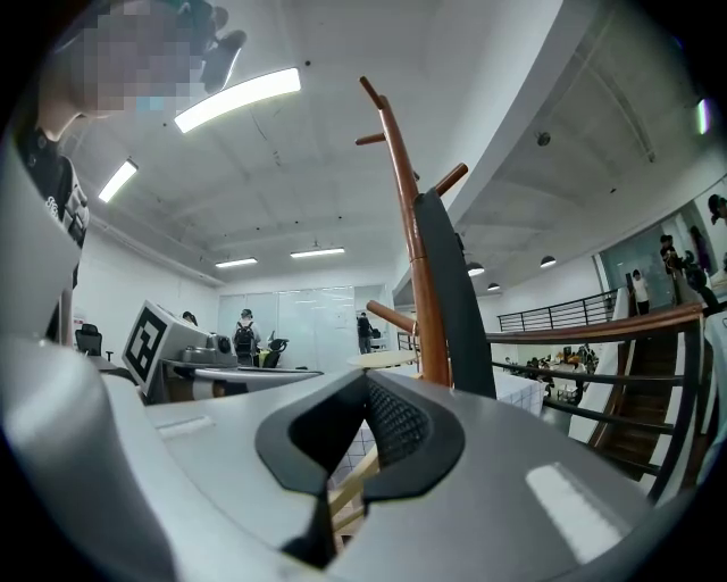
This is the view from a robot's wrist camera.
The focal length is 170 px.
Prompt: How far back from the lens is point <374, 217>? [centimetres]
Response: 378.3 cm

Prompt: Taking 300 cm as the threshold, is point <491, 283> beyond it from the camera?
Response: yes

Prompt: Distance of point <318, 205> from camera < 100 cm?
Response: no

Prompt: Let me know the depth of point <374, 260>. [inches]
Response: 181.1 in

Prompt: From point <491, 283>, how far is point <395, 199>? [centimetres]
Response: 474.2 cm

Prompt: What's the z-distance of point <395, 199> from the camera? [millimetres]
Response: 3252 mm

